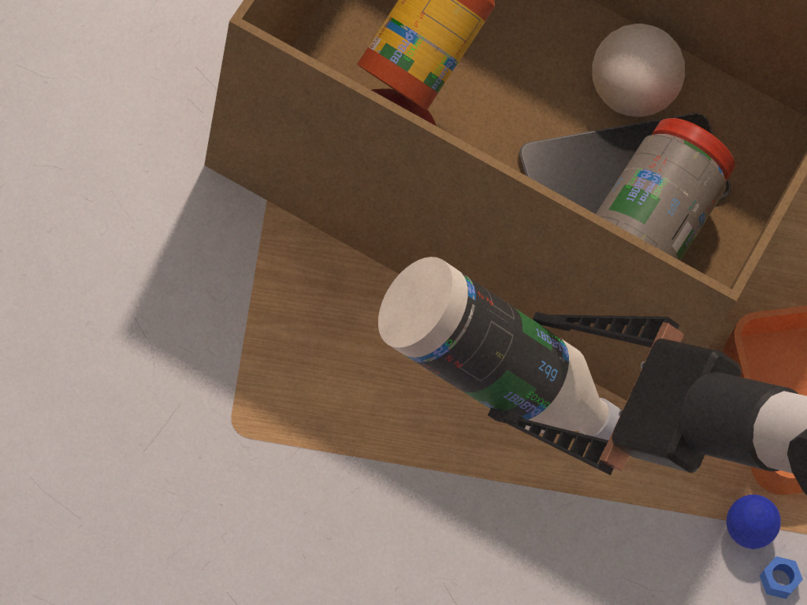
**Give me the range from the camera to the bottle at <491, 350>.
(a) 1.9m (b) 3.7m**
a

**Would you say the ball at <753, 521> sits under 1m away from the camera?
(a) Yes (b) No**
b

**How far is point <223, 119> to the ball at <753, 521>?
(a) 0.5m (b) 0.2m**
a

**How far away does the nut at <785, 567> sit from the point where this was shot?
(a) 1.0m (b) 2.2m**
b

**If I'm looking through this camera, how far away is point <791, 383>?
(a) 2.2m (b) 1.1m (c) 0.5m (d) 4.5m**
a

